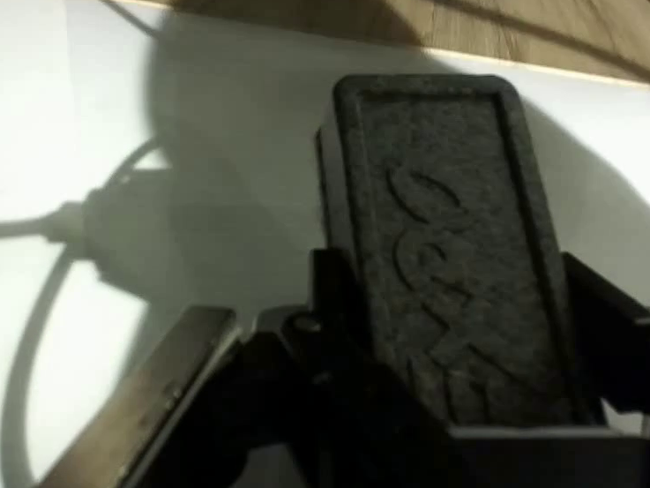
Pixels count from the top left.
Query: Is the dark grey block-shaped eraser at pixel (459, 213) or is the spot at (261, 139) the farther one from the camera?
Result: The spot at (261, 139) is more distant.
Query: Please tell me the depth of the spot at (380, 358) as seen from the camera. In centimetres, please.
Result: Its depth is about 13 cm.
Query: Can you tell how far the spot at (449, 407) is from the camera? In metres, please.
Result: Roughly 0.13 m from the viewpoint.
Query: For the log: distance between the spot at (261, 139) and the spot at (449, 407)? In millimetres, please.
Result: 227 mm or so.
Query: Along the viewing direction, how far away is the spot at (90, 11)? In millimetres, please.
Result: The spot at (90, 11) sits about 471 mm away.
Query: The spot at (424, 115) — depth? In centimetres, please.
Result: It's 16 cm away.
